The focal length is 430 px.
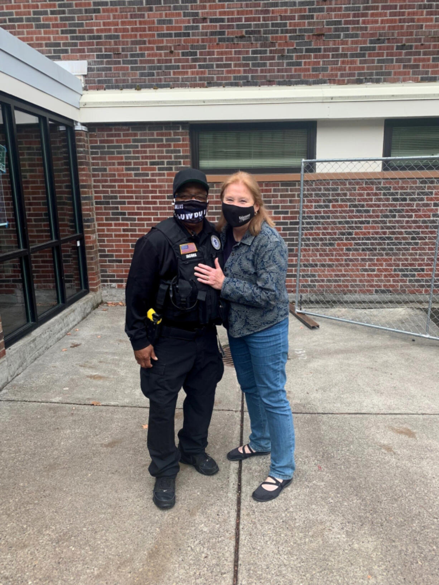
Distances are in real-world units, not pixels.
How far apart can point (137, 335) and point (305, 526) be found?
1381 mm

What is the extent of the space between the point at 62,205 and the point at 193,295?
4066mm

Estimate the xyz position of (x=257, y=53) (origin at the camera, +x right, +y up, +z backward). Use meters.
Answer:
(0.53, 3.32, -6.00)

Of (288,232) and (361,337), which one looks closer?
(361,337)

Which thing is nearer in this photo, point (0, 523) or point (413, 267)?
point (0, 523)

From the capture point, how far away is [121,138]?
625 centimetres

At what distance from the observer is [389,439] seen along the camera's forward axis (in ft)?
10.4

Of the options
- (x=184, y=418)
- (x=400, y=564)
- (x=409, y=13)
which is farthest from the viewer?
(x=409, y=13)

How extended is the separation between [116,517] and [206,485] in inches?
22.4

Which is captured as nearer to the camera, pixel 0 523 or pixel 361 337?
pixel 0 523

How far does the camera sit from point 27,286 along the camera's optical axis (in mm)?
4629

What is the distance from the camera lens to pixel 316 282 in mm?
6547

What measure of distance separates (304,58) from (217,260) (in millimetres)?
4831

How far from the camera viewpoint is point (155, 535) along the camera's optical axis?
2.28m

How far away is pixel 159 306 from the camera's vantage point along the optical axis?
2.39 m

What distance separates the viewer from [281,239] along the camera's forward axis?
246cm

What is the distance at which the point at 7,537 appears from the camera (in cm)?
226

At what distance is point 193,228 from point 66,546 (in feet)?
5.91

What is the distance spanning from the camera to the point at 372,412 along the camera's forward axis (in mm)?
3551

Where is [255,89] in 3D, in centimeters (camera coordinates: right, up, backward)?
(51, 284, -603)

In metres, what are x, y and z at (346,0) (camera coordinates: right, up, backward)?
(1.71, 3.93, -5.82)

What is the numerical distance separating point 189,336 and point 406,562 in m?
1.56

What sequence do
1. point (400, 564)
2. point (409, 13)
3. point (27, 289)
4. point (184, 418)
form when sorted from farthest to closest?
point (409, 13), point (27, 289), point (184, 418), point (400, 564)
